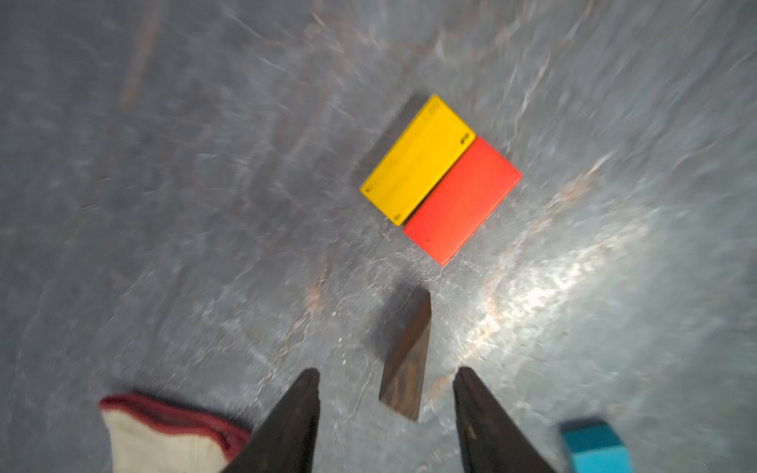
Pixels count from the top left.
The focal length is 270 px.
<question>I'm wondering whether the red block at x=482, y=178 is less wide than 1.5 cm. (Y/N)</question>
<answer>N.</answer>
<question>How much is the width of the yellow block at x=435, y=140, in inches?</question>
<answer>1 in or so.</answer>
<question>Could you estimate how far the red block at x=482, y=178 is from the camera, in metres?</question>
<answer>That's 0.14 m.</answer>
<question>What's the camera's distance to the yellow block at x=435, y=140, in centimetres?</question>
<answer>Approximately 14 cm.</answer>
